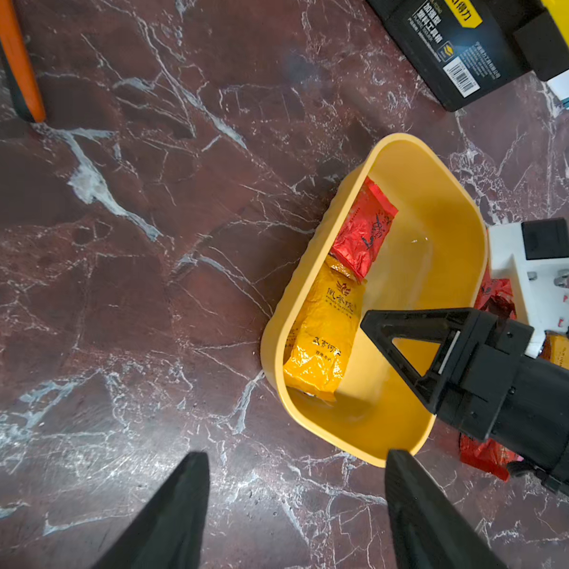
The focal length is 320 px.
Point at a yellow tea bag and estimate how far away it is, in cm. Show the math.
Location: (320, 336)
Opposite edges: (303, 391), (345, 274)
Size in pixels = sqrt((345 - 303)^2 + (391 - 274)^2) = 124 px
Actual size: about 10.0 cm
Distance from the camera = focal length * actual size / size in pixels = 320 * 10.0 / 124 = 25.8 cm
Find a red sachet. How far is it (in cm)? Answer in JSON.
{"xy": [362, 234], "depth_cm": 28.4}
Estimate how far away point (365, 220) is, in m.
0.286
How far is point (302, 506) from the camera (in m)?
0.286
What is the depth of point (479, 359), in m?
0.178
